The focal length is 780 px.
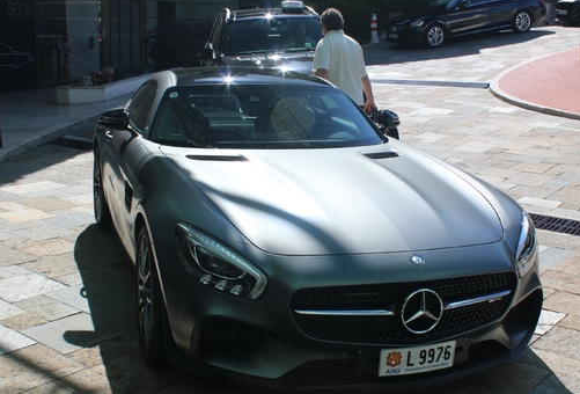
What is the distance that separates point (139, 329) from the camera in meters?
4.11

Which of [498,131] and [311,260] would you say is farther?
[498,131]

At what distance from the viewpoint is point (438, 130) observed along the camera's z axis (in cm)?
1147

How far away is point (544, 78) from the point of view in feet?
51.1

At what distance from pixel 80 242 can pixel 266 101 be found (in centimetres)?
211

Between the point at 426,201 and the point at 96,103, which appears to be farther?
the point at 96,103

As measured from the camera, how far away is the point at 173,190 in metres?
3.96

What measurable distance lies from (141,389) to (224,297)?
0.76 metres

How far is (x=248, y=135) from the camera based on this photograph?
4.81 m

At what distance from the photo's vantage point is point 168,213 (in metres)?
3.81

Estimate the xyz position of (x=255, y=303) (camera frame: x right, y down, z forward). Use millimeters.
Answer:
(-148, 452, 3314)

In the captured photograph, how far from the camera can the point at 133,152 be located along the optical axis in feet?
15.8

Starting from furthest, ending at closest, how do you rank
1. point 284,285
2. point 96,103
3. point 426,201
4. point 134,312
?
point 96,103 > point 134,312 > point 426,201 > point 284,285

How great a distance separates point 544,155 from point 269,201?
22.5 feet

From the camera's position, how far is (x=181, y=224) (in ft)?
12.0

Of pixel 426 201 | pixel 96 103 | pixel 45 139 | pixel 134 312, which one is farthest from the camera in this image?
pixel 96 103

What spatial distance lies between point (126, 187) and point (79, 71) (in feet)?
52.5

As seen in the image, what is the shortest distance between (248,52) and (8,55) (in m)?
7.46

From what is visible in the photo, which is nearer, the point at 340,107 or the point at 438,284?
the point at 438,284

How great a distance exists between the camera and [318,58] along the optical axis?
770 cm

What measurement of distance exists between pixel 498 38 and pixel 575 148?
13590mm

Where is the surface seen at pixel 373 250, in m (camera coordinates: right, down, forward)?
(0.37, 0.24, 3.46)

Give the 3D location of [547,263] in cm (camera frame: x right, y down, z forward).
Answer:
(193, 50, 579)
